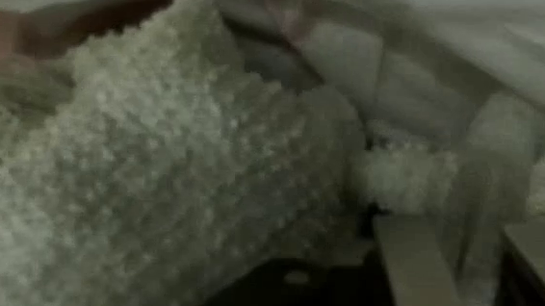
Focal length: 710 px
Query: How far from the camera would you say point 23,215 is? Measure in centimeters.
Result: It's about 12.2 centimeters away.
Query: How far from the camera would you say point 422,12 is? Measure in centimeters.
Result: It's about 14.1 centimeters away.
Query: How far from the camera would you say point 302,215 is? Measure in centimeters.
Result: It's about 13.8 centimeters away.
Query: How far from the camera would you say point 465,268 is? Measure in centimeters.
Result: It's about 14.2 centimeters away.
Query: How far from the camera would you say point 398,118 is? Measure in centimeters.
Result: It's about 16.1 centimeters away.
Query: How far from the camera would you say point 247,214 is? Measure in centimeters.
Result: It's about 13.2 centimeters away.
